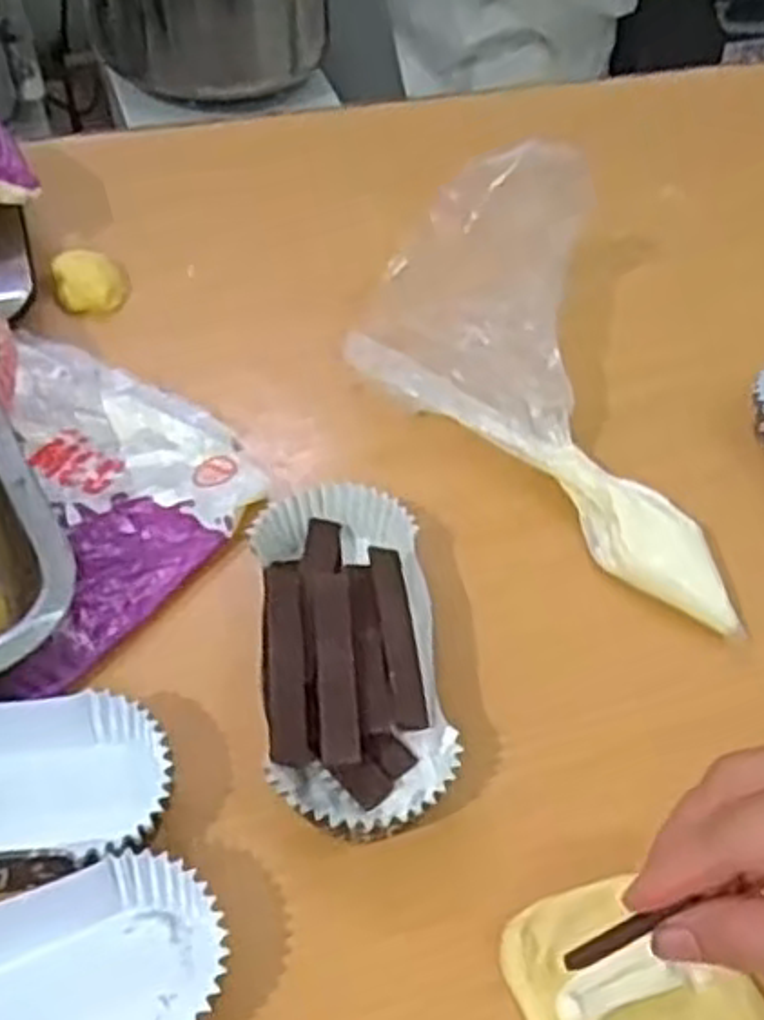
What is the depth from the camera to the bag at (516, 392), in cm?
47.9
